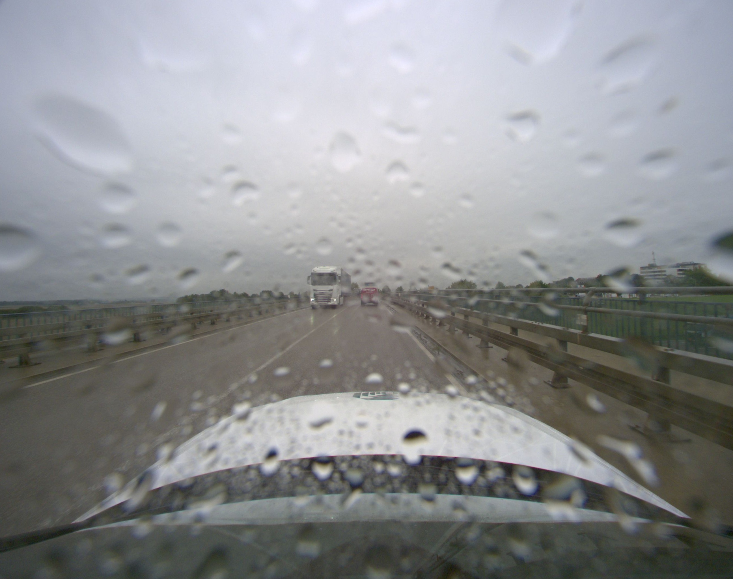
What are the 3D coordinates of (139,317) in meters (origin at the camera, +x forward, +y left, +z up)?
(8.40, 7.12, -0.90)

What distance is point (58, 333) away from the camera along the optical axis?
19.7 ft

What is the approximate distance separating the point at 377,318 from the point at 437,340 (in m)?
6.99

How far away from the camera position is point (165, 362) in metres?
5.84

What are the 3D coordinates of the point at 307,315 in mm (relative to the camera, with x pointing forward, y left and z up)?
(17185, 4033, -1688)

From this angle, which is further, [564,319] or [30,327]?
[564,319]

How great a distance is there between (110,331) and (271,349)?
4374 mm

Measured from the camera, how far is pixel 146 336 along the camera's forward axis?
925 centimetres

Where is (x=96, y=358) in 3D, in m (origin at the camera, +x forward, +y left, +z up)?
(6.19, 6.21, -1.58)

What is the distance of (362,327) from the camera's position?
10.8 meters

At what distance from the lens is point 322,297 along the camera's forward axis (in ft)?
80.9

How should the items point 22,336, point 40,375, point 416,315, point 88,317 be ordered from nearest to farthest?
point 40,375
point 22,336
point 88,317
point 416,315

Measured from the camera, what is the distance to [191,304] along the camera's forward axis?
12237 millimetres

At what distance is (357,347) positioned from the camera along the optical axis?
281 inches

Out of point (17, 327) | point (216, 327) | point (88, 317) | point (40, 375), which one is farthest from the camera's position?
point (216, 327)

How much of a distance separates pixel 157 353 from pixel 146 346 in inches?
47.2

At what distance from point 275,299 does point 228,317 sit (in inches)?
369

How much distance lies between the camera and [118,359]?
6467 millimetres

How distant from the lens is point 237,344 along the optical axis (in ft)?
25.5

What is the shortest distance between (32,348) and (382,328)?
346 inches

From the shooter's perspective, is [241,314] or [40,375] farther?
[241,314]

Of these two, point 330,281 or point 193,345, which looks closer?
point 193,345

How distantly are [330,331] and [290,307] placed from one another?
15.2 meters
